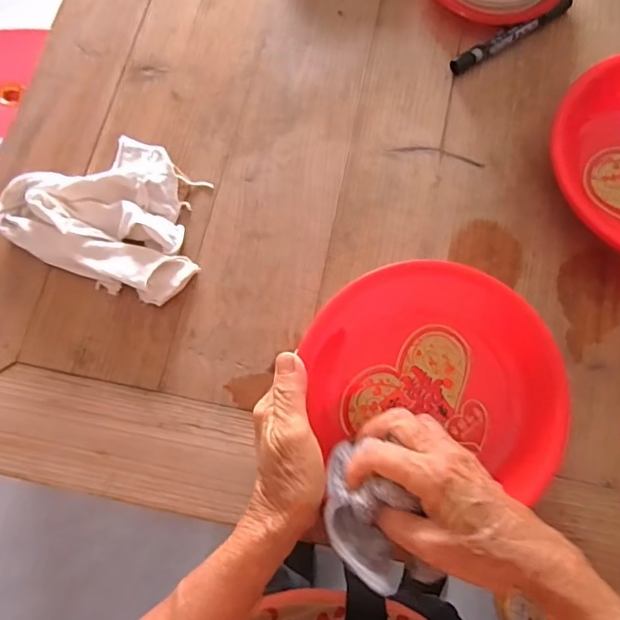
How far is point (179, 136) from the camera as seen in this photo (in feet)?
1.56

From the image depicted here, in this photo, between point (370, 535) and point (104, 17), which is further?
point (104, 17)

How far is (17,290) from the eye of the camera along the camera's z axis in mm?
445

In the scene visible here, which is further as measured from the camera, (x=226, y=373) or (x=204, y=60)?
(x=204, y=60)

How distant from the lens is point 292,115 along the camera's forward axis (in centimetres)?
47.9

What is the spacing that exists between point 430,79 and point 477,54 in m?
0.05

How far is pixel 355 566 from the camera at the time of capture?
0.31m

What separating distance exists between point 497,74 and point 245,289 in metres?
0.30

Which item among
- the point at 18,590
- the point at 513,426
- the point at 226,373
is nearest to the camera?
the point at 513,426

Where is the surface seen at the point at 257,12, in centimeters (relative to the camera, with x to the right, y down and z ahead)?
(-4.8, -28.2, 51.2)

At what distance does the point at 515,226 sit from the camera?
440 mm

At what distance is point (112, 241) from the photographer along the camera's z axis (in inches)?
17.13

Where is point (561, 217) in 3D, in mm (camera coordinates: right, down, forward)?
(219, -81, 445)

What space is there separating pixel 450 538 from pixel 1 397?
1.152ft

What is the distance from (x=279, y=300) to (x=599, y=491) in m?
0.28

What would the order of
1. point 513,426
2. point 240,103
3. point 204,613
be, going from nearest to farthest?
point 204,613 < point 513,426 < point 240,103

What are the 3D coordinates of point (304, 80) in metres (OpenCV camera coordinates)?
(-0.003, -0.210, 0.491)

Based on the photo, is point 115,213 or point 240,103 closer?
point 115,213

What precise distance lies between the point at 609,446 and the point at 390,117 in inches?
13.02

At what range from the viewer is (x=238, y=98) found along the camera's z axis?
48.4 cm

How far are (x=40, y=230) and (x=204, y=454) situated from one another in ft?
0.71

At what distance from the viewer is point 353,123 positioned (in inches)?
18.66

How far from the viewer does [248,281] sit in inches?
17.24
